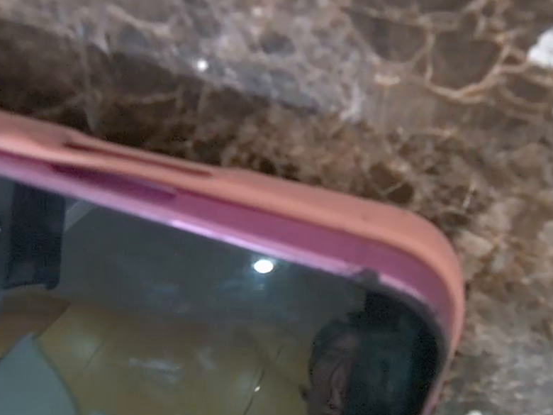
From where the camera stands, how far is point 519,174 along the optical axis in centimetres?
6.8

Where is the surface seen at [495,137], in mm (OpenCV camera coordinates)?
(33, -10, 68)

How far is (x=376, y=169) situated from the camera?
2.97 inches

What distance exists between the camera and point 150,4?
0.078 metres

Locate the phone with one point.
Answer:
(127, 354)

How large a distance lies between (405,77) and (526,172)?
0.023m

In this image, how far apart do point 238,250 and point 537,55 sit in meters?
0.051

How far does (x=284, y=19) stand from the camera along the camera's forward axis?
0.072 m

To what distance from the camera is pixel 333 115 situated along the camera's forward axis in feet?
0.245

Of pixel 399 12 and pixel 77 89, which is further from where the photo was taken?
pixel 77 89

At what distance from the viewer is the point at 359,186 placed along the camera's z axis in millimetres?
77

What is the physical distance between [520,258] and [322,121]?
0.038 meters

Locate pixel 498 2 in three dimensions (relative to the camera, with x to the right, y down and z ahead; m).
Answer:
(0.030, -0.026, 0.062)

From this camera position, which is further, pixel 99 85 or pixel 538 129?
pixel 99 85

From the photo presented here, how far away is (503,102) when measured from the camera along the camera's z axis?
0.066 m

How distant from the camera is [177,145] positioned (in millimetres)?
85

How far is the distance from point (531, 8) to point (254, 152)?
0.046 meters
